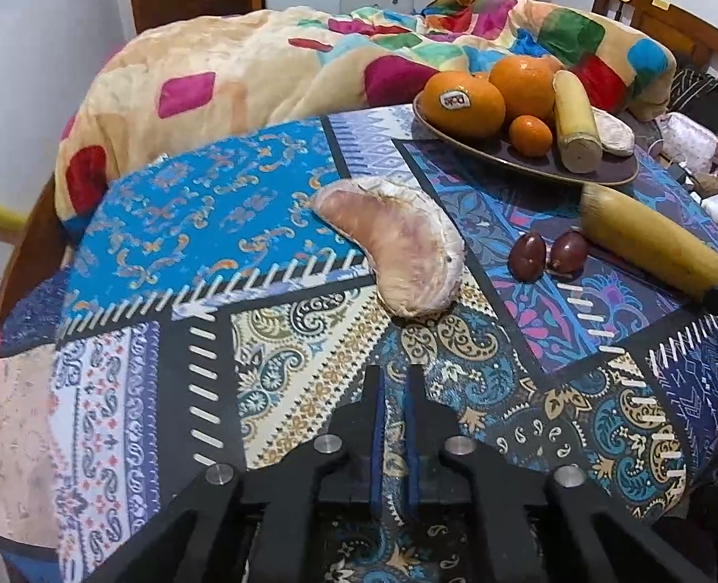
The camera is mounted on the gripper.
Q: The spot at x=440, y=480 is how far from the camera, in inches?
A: ~3.0 in
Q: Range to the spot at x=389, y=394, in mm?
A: ~133 mm
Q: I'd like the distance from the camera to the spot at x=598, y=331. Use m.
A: ~0.141 m
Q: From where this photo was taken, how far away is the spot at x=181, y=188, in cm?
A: ~22.9 cm
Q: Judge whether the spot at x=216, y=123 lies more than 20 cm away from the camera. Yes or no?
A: yes
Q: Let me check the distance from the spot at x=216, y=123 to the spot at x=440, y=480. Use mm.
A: ~478 mm
